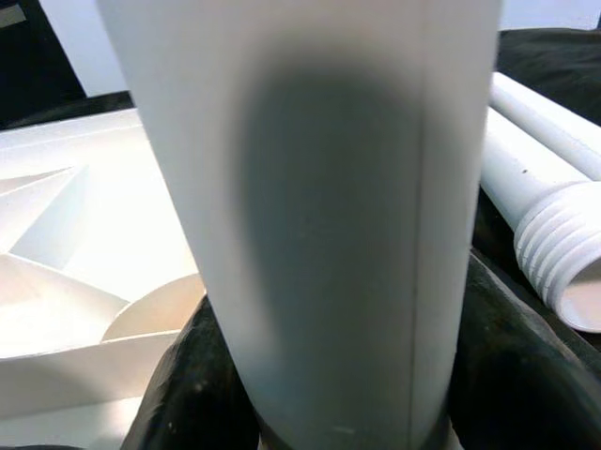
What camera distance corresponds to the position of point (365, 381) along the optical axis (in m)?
0.056

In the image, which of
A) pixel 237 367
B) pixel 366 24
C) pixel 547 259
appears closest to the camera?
pixel 366 24

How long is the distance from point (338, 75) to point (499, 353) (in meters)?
0.046

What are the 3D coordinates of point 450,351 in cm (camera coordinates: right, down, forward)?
(2.3, 2.0, 5.8)

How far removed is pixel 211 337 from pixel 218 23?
0.150 feet

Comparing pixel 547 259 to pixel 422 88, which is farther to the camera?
pixel 547 259

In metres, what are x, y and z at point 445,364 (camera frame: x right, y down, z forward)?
(0.022, 0.022, 0.058)

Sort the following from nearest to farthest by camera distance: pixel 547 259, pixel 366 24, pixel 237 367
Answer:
pixel 366 24, pixel 237 367, pixel 547 259

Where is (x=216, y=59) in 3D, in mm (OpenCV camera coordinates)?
(-9, -17, 41)

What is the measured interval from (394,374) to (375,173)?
0.030m

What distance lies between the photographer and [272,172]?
0.047 m

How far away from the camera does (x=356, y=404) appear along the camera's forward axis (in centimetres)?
5.8

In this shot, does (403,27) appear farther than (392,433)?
No

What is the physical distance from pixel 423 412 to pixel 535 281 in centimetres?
12.1

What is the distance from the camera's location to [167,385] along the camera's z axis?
0.058 metres

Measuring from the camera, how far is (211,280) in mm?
55

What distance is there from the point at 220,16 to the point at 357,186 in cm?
2.4

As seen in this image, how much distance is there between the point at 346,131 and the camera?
0.146ft

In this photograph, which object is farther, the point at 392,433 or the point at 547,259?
the point at 547,259

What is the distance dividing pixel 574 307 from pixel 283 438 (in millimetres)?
126

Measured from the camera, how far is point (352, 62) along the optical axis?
0.042 m

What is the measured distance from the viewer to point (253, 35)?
0.128ft

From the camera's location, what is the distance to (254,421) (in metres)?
0.063
